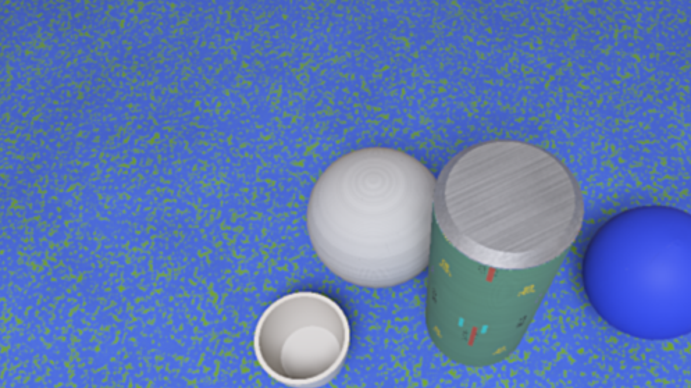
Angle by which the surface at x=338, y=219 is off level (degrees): 39
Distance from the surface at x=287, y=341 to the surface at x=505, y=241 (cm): 16.4
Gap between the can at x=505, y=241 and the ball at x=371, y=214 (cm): 0.5
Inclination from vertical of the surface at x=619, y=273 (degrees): 39
